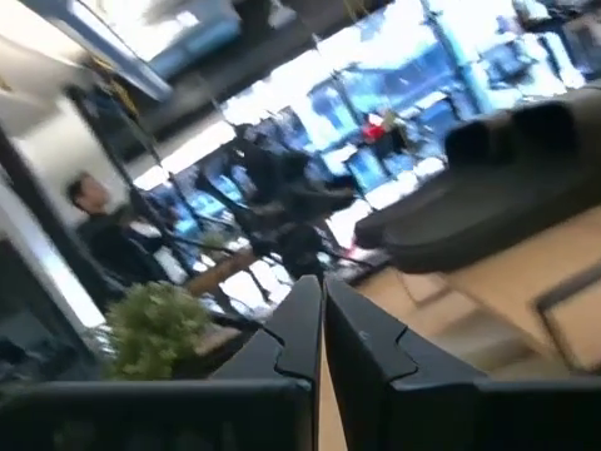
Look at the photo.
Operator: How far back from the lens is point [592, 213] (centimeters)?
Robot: I'd say 26.8 cm.
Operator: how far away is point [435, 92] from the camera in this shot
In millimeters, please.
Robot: It's 3692 mm away.
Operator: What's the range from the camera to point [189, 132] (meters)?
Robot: Depth: 3.966 m.
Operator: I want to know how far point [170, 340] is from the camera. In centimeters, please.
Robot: Depth: 62.6 cm.
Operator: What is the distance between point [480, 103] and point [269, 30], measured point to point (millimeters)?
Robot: Straight line: 2028 mm.
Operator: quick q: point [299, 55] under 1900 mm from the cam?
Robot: No.
